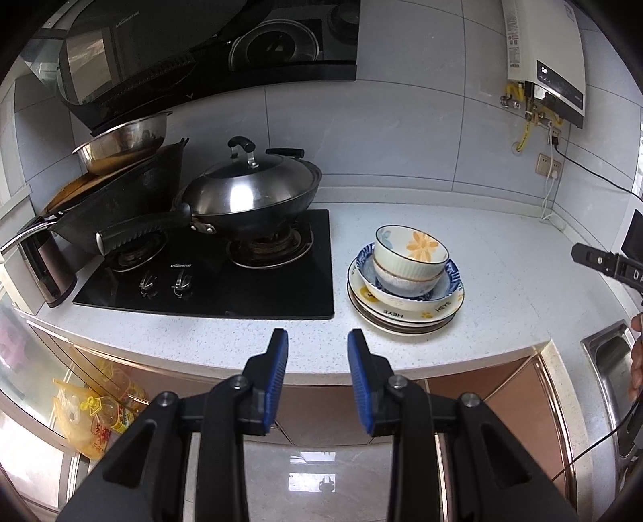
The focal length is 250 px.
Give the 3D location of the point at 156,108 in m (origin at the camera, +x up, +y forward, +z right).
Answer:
(0.465, 0.476, -0.467)

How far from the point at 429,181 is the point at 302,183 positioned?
1.570 ft

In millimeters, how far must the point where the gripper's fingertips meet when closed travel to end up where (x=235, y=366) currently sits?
253

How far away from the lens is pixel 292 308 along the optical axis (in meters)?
0.41

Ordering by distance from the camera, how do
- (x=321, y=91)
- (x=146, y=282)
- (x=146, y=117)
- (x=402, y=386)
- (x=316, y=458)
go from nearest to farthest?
(x=402, y=386)
(x=146, y=117)
(x=146, y=282)
(x=321, y=91)
(x=316, y=458)

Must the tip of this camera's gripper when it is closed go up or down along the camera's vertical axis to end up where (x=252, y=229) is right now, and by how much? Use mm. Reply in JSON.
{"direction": "up", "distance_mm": 104}

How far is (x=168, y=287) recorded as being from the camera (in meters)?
0.45

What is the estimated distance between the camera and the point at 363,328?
1.238ft

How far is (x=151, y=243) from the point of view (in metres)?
0.57

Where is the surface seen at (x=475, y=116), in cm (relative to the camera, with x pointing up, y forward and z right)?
(47.8, 53.8, 48.5)

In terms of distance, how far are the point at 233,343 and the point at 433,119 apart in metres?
0.76

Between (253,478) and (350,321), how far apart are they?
35.94 inches

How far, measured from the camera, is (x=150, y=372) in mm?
368

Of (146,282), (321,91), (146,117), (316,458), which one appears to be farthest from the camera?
(316,458)

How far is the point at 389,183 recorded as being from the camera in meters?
0.71

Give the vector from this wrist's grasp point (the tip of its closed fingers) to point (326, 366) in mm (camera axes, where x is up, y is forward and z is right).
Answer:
(-100, 196, 10)

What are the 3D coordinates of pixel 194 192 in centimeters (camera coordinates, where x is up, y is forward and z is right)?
(14.9, 41.1, -23.6)

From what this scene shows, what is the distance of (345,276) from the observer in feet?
1.56

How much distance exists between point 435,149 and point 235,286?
2.210 feet

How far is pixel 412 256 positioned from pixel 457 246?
24.7cm

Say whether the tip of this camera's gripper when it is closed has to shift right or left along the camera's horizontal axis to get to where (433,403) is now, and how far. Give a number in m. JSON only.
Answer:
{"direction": "right", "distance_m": 0.037}

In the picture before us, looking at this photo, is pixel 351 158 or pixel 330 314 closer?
pixel 330 314

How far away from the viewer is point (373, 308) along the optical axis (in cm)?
35.6

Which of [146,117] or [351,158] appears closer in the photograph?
[146,117]

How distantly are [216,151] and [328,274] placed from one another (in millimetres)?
524

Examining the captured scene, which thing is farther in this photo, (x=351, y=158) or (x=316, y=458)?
(x=316, y=458)

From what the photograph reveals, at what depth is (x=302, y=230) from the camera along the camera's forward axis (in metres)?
0.59
